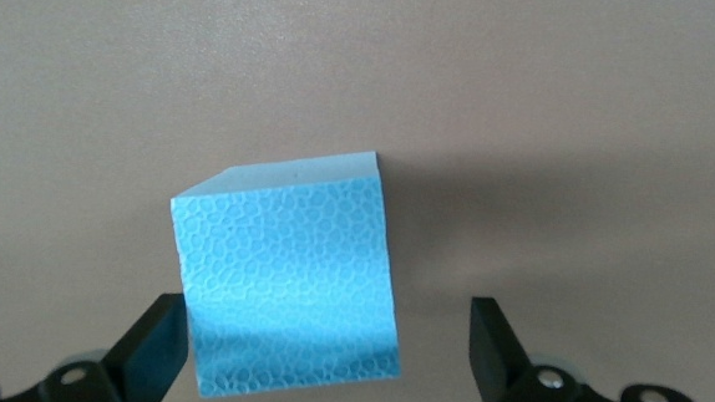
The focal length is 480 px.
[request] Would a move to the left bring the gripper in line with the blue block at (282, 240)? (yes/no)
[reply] yes
